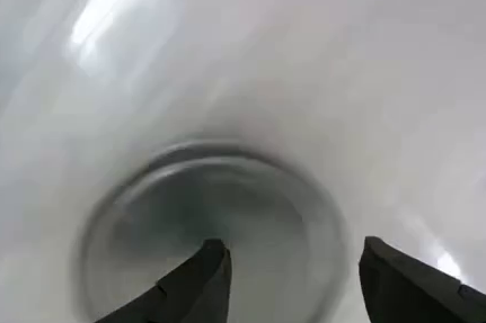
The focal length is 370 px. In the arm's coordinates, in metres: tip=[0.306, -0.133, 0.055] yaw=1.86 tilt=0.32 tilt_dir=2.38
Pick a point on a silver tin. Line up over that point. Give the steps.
Silver tin: pixel (262, 249)
Where the gripper would land: (264, 228)
Offset right in the picture ≈ 0.000 m
Offset up in the picture ≈ -0.008 m
Picture right, in the arm's axes = (cos(yaw), sin(yaw)) = (cos(1.86), sin(1.86)) = (-0.285, 0.958)
Picture up, in the arm's axes = (-sin(yaw), cos(yaw)) = (-0.958, -0.285)
Move = offset right · picture right + offset up · picture up = 0.000 · (-0.285, 0.958) + (-0.008) · (-0.958, -0.285) = (0.008, 0.002) m
Target = tip + move = (0.306, -0.133) + (0.008, 0.002) = (0.314, -0.131) m
Length of the move = √(0.008² + 0.002²) = 0.008 m
Lined up before the move (within 0.02 m)? 0.008 < 0.02, so yes
